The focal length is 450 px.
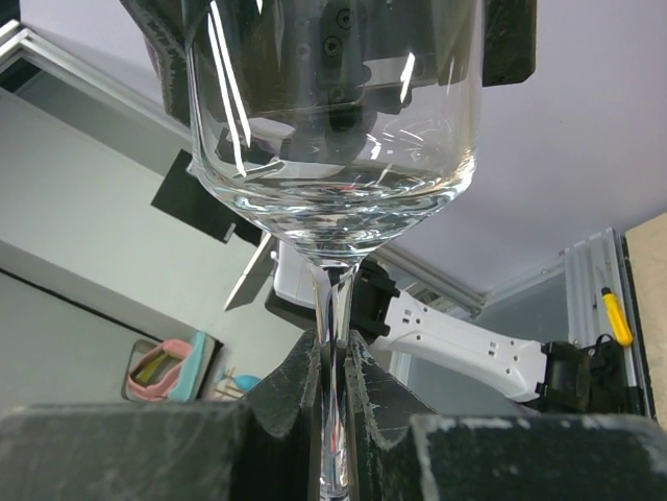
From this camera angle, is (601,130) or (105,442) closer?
(105,442)

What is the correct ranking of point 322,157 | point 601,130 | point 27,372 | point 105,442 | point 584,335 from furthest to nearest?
point 27,372
point 584,335
point 601,130
point 322,157
point 105,442

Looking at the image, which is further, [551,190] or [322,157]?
[551,190]

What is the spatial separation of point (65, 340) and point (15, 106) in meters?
1.410

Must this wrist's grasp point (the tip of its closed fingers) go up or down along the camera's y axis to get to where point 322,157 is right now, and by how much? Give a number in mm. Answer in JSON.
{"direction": "up", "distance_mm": 47}

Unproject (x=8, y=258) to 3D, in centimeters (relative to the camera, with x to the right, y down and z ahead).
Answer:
(-178.5, 4.3, 249.2)

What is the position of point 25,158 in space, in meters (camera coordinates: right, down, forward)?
(-1.761, -0.527, 2.598)

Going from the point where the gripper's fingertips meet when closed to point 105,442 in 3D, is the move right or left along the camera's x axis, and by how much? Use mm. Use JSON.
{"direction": "left", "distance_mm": 17}

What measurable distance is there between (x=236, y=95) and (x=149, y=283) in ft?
8.992

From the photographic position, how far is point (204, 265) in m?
2.764

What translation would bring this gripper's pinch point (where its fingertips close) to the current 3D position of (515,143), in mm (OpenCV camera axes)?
(258, -180, 490)

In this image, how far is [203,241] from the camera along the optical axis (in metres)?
2.811

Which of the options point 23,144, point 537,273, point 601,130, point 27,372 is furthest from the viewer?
point 23,144

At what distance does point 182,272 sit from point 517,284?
2233 mm

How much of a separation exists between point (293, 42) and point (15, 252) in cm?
292.9

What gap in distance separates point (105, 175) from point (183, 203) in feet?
6.014

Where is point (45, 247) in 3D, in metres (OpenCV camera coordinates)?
(-1.576, -0.014, 2.482)

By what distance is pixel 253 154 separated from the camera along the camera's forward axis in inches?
3.72

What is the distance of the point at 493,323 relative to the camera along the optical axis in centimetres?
86.8

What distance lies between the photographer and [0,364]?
2.359 meters

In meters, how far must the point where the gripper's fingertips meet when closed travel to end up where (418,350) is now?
0.397

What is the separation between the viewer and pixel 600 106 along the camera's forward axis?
56.4 centimetres

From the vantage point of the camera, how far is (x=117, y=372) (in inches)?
100.49

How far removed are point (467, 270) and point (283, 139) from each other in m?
0.838

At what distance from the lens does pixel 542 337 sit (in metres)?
0.737

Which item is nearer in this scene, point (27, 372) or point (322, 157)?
point (322, 157)

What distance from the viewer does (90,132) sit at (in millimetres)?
2792
